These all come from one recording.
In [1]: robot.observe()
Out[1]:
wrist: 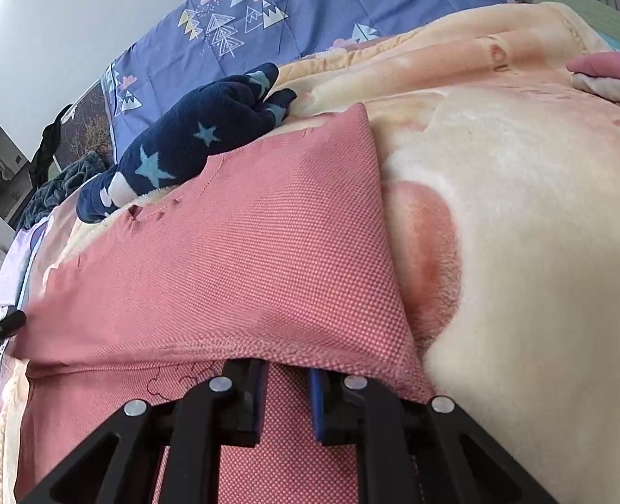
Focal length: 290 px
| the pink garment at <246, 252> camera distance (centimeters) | 13.5 |
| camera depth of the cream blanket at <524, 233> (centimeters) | 9.0 |
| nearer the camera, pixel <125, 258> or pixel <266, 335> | pixel <266, 335> |
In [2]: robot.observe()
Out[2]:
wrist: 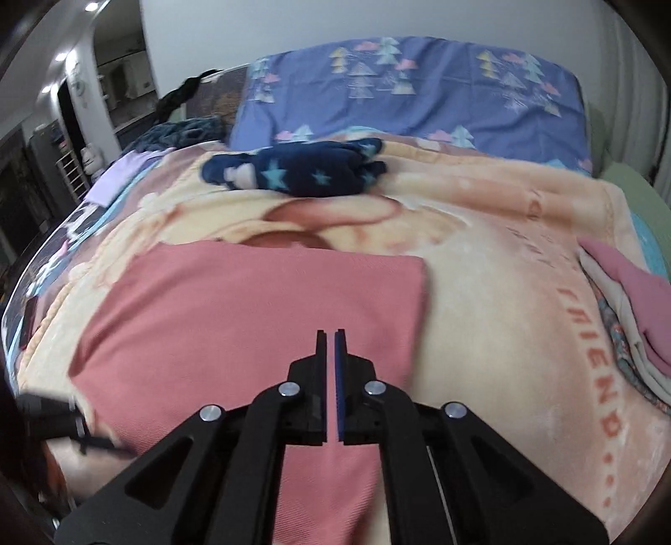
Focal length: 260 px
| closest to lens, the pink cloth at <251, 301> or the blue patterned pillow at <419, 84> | pink cloth |
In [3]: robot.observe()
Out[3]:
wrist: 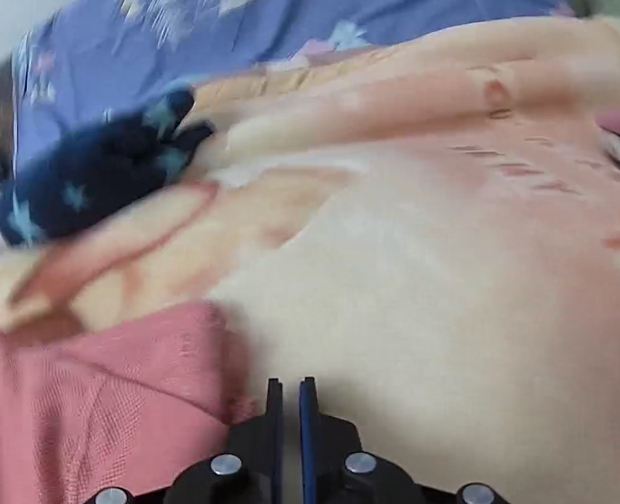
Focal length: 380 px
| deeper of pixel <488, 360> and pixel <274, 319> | pixel <274, 319> |
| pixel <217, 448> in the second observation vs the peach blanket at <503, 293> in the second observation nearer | pixel <217, 448> in the second observation |
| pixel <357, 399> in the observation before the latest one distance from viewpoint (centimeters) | 7.7 |
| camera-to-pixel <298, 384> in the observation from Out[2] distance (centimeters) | 8.3 |
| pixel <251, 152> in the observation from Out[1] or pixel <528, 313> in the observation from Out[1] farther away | pixel <251, 152> in the observation from Out[1] |
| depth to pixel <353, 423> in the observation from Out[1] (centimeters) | 6.5 |
